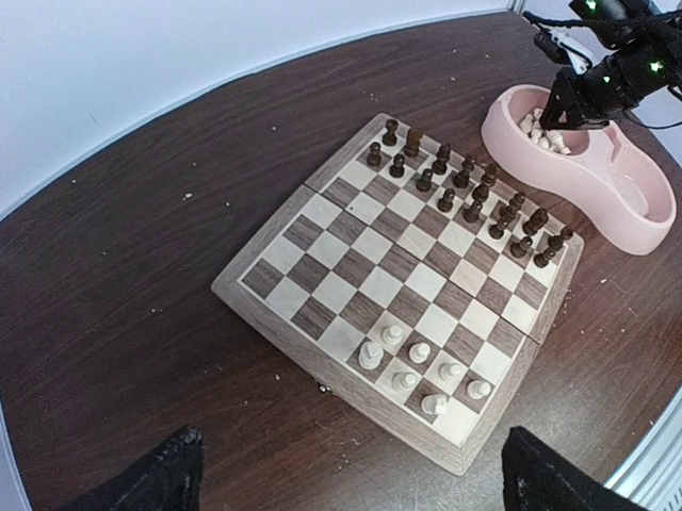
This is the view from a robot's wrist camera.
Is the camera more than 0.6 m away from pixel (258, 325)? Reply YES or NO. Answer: NO
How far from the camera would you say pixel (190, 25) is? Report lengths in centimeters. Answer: Estimated at 38.6 cm.
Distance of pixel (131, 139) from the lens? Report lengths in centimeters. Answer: Looks like 43.5 cm.
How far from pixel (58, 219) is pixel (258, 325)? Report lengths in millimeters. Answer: Around 354 mm.
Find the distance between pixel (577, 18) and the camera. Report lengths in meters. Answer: Pixel (577, 18) sits about 0.527 m away.
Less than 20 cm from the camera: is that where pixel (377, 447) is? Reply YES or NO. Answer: NO
